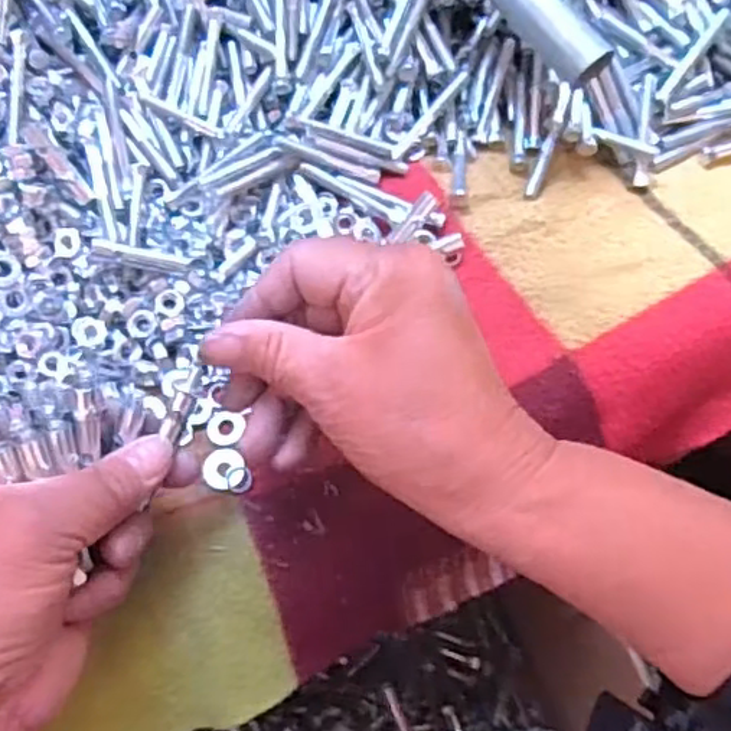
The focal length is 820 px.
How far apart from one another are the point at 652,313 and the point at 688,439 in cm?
6.6

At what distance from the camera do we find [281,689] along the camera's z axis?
34.6cm

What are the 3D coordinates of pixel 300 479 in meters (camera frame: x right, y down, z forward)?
(-0.028, 0.048, 0.345)

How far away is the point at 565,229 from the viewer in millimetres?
424

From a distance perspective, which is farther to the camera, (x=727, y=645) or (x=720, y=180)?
(x=720, y=180)

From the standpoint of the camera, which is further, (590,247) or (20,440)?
(590,247)

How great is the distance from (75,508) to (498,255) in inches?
9.54

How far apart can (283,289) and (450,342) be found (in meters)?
0.066

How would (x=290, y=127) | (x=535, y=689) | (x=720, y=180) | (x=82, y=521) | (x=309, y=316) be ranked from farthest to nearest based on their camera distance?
(x=535, y=689), (x=720, y=180), (x=290, y=127), (x=309, y=316), (x=82, y=521)

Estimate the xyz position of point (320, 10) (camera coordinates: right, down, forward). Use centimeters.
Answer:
(-2.4, -19.1, 43.1)

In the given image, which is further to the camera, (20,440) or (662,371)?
(662,371)

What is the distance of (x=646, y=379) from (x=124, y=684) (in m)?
0.267

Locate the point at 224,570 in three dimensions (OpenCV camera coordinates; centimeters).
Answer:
(-5.9, 8.5, 33.7)

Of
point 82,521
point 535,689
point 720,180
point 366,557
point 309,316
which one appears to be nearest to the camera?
point 82,521

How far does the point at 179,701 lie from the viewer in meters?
0.336

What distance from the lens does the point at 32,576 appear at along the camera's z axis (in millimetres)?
245

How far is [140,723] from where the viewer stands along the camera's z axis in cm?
33.2

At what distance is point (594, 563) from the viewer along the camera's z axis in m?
0.262

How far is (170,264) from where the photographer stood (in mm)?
375

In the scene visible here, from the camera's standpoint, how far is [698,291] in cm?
41.1

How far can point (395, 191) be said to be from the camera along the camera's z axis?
41.9cm

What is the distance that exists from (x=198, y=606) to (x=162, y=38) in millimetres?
287

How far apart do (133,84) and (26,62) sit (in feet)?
0.175
